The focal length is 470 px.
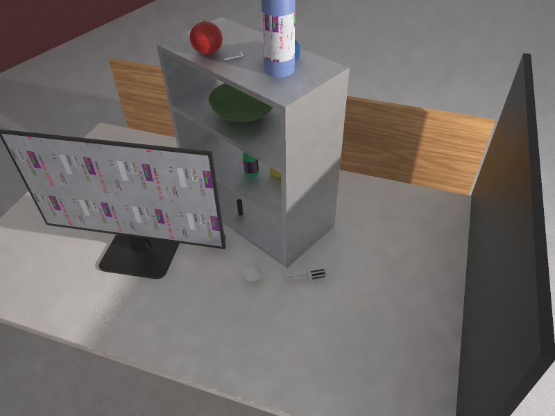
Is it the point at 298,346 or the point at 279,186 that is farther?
the point at 279,186

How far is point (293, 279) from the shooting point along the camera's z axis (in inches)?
56.10

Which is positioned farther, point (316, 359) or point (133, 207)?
point (133, 207)

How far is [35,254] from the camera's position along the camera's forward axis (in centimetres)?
153.3

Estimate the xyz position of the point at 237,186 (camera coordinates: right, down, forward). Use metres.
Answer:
(-0.121, -0.066, 1.443)

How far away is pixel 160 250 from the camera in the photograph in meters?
1.521

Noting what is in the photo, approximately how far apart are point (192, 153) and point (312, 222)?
1.517 ft

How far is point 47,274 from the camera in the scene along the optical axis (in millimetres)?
1474

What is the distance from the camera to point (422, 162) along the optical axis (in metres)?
1.880

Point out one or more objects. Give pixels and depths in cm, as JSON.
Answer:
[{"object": "bowl", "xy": [236, 105], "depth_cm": 141.3}, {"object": "bottle", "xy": [250, 166], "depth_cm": 143.8}, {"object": "screwdriver", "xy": [309, 275], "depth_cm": 142.5}, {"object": "monitor", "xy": [123, 195], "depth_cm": 133.2}]

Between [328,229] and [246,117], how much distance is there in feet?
1.622

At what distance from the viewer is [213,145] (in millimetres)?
1589

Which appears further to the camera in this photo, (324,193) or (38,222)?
(38,222)

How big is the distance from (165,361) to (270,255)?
17.66 inches

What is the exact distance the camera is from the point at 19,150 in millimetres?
1283

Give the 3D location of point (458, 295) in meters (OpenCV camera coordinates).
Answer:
(0.532, 0.255, 1.391)

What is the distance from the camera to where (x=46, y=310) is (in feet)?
4.522

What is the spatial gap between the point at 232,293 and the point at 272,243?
0.220 metres
